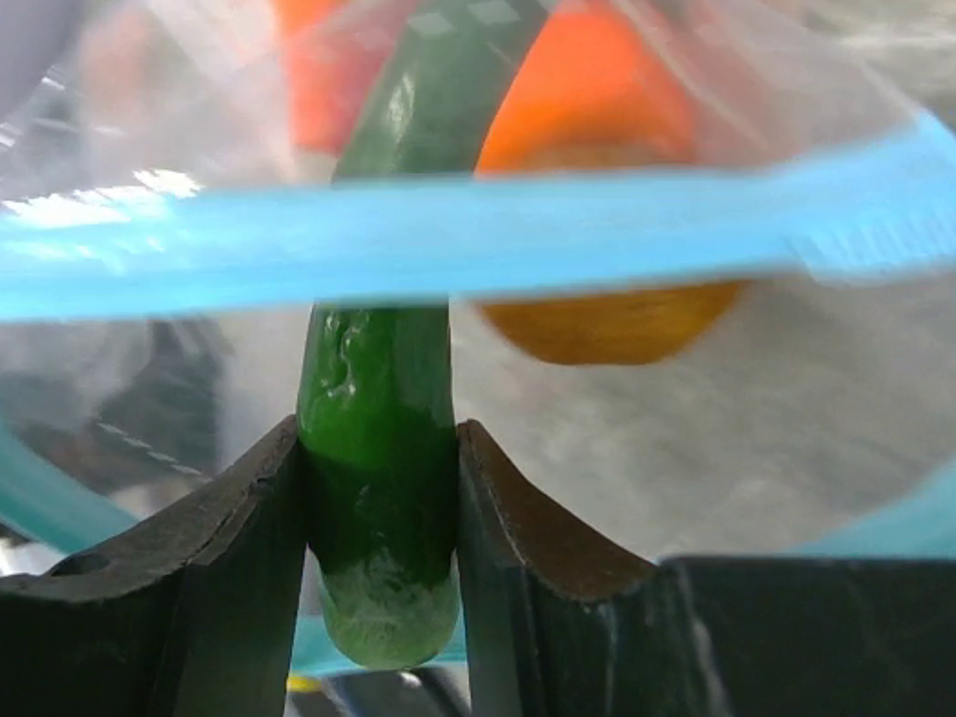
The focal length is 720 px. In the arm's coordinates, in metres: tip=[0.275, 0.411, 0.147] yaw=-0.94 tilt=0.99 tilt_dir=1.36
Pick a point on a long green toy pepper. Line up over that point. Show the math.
Long green toy pepper: pixel (376, 416)
Spot straight below the gripper: (673, 345)
Error right in the image: about 0.020 m, ignoring height (the point only appears left of the landing spot because of the viewpoint)
Error up in the image: about 0.012 m, ignoring height (the point only appears below the landing spot because of the viewpoint)
Image right, in the arm's axes = (cos(yaw), sin(yaw)) = (cos(-0.94), sin(-0.94)) = (0.590, -0.808)
Image up, in the arm's axes = (-sin(yaw), cos(yaw)) = (0.808, 0.590)
Move = error right * image right + error up * image up = 0.020 * (0.590, -0.808) + 0.012 * (0.808, 0.590) = (0.021, -0.009) m
New position = tip + move = (0.275, 0.411) + (0.021, -0.009) = (0.296, 0.402) m
Length of the move = sqrt(0.021^2 + (-0.009)^2) = 0.023 m
Lined up already (within 0.02 m)? 0.023 >= 0.02, so no
